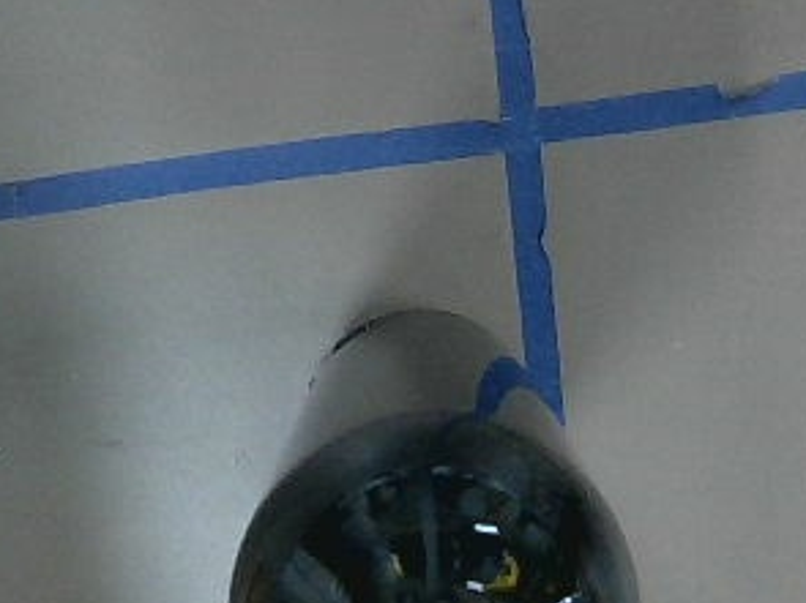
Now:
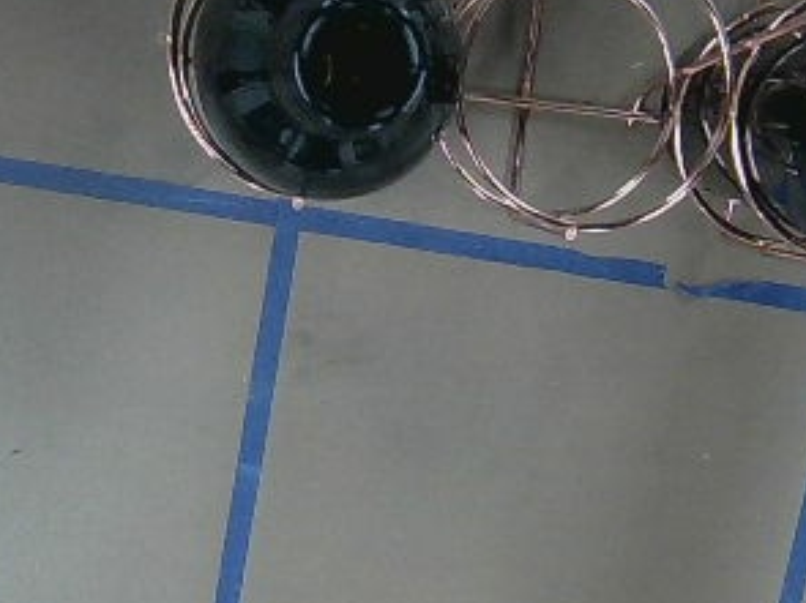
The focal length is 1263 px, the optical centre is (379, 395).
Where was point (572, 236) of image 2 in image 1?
out of view
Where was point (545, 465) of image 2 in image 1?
out of view
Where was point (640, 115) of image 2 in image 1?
out of view
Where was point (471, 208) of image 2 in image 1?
out of view
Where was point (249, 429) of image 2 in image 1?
out of view
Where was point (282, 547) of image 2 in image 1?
out of view
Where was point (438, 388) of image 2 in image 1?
out of view
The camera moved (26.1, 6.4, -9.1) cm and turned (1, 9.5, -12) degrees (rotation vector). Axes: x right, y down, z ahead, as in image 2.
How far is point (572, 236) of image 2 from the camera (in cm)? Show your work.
Match in image 1: out of view, so can't triangulate
Depth by eye ~ 50.7 cm
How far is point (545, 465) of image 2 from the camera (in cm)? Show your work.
Match in image 1: out of view, so can't triangulate
Depth by eye ~ 51.9 cm
